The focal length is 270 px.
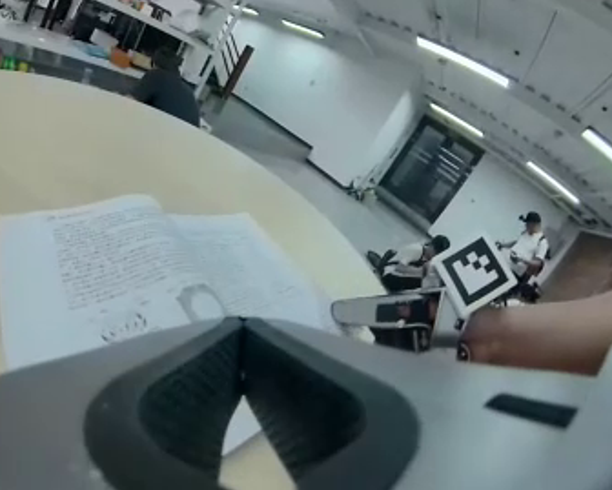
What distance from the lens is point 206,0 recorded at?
1657 mm

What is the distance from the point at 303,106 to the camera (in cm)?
483.3

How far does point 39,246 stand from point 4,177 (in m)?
0.116

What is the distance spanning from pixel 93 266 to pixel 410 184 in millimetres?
6548

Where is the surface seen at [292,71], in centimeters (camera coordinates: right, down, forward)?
(-15.3, -331.7, 465.4)

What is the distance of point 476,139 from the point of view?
5288 mm

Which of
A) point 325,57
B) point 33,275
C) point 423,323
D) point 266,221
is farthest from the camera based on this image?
point 325,57

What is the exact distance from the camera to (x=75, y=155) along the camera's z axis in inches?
11.64

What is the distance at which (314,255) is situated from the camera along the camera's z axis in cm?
52.5

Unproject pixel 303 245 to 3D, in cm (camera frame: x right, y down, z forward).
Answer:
(-0.5, 0.0, 53.3)

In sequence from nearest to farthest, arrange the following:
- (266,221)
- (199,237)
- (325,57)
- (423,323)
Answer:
(423,323) → (199,237) → (266,221) → (325,57)

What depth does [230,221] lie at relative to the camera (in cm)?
43.4

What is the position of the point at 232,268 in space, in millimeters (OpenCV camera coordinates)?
(-93, 32, 349)

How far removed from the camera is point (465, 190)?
5709 mm

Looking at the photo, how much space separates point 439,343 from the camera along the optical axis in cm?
27.9

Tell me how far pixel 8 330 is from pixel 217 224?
303 mm

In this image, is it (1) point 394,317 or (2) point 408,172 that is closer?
(1) point 394,317

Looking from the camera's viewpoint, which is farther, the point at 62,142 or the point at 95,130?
the point at 95,130

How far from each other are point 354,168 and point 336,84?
1.574 meters

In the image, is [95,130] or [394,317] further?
[95,130]

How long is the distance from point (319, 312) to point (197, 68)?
8.537 feet

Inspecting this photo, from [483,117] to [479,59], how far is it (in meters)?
1.952

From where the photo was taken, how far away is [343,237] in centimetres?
70.5
